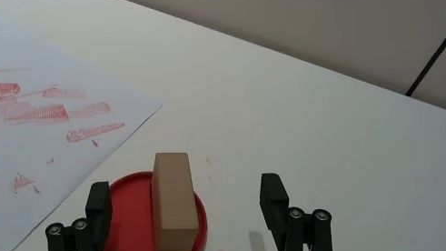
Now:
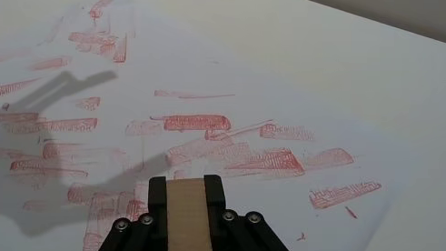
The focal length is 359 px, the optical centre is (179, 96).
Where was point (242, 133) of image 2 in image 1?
[27, 94]
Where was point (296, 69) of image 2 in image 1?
[88, 48]
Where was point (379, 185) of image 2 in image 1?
[122, 125]
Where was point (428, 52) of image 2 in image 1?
[195, 35]
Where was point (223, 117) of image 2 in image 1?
[16, 84]
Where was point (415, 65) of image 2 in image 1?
[182, 45]
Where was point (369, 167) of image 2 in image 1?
[120, 114]
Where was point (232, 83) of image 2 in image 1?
[30, 59]
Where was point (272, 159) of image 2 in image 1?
[46, 111]
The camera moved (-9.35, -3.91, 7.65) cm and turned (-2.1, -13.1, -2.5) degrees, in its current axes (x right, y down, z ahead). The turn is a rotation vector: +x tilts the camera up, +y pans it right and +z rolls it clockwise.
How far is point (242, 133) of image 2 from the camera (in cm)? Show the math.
In image 1: (27, 94)
Lens distortion: small
Without the rotation = (27, 94) rotated by (2.1, 13.1, 2.5) degrees = (117, 77)
Shift in x = 117 - 242 = -125 px
Pixels from centre = 117 - 179 = -62 px
Depth = (focal length * move right - pixels from centre * move ahead) / shift = (359 * (-9.35) - (-62) * 7.65) / (-125) = (-3356.65 - (-474.3)) / (-125) = -2882.35 / (-125) = 23.1 cm
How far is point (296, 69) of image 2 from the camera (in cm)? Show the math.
In image 1: (88, 48)
Lens distortion: small
Without the rotation = (88, 48) rotated by (2.1, 13.1, 2.5) degrees = (174, 34)
Shift in x = 174 - 296 = -122 px
Pixels from centre = 174 - 179 = -5 px
Depth = (focal length * move right - pixels from centre * move ahead) / shift = (359 * (-9.35) - (-5) * 7.65) / (-122) = (-3356.65 - (-38.25)) / (-122) = -3318.4 / (-122) = 27.2 cm
